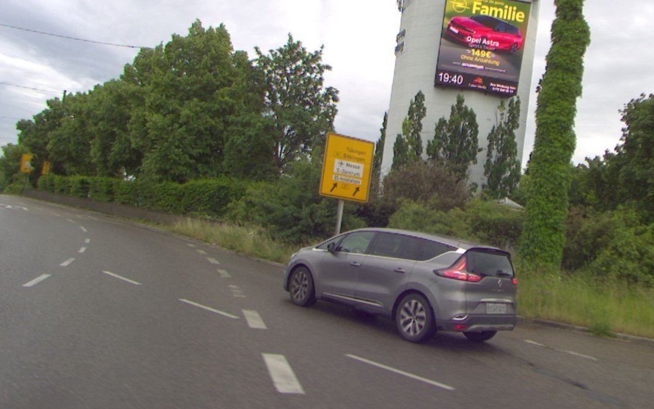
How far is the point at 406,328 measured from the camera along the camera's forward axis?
10043 mm

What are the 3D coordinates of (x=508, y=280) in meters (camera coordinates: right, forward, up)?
(2.66, 8.41, -1.08)

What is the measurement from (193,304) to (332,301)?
7.48ft

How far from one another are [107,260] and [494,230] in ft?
41.1

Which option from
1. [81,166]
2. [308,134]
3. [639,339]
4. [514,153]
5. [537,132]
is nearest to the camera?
[639,339]

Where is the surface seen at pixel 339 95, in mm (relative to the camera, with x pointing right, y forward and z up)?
(808, 35369, 6193)

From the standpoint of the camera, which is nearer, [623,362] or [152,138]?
[623,362]

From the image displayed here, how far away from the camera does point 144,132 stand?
41254mm

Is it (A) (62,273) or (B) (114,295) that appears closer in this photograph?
(B) (114,295)

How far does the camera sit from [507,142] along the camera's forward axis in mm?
53372

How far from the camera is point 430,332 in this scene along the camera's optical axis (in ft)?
28.1

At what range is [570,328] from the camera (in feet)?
42.3

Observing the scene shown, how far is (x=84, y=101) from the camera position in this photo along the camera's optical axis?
54.8 metres

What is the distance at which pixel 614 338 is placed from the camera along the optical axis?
12.5 m

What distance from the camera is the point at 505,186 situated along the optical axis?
53.3 m

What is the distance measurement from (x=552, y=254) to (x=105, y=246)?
13.2 metres

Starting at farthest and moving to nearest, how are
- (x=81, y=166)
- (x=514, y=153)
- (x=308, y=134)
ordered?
(x=81, y=166)
(x=514, y=153)
(x=308, y=134)

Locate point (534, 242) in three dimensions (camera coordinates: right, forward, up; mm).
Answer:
(6180, 16909, -1078)

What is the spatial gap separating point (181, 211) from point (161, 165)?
388 centimetres

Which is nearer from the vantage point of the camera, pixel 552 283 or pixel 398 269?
pixel 398 269

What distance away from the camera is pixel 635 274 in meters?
16.2

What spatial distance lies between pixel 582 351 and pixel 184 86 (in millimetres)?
34110

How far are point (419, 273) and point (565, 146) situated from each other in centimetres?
1031
